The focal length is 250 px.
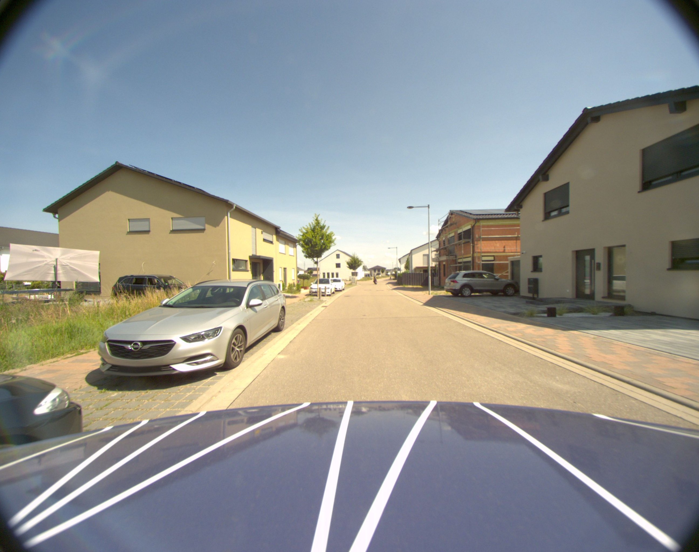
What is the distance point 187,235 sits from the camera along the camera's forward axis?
15678 millimetres

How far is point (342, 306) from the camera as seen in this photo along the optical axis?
47.0ft

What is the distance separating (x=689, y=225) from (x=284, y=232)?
25375 millimetres

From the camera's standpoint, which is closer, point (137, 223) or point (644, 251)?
point (644, 251)

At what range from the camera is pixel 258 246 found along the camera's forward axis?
20.1 metres

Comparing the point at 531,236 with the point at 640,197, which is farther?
the point at 531,236

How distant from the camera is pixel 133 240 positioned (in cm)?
1596

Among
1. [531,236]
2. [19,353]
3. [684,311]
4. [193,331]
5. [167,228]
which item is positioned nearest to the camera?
[193,331]

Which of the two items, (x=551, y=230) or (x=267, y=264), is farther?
(x=267, y=264)

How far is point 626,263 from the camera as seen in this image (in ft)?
27.6

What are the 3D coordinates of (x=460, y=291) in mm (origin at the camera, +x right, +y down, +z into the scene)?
(6770, 801, 15169)

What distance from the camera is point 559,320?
7940 millimetres

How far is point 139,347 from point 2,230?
55179mm

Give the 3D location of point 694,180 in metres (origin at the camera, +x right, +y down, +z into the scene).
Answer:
(9.43, -2.67, 6.73)

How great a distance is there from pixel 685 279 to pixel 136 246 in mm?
25183

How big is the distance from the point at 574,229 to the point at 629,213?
2.21 metres

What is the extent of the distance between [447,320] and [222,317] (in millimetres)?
7077

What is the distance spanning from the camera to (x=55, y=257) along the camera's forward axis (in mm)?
13755

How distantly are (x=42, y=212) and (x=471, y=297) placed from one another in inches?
1109

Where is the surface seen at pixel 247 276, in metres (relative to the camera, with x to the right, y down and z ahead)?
(-7.66, -0.14, 18.15)

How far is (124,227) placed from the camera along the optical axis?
1599 centimetres

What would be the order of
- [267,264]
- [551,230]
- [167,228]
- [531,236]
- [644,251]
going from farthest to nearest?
1. [267,264]
2. [167,228]
3. [531,236]
4. [551,230]
5. [644,251]

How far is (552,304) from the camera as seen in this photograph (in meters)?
10.3
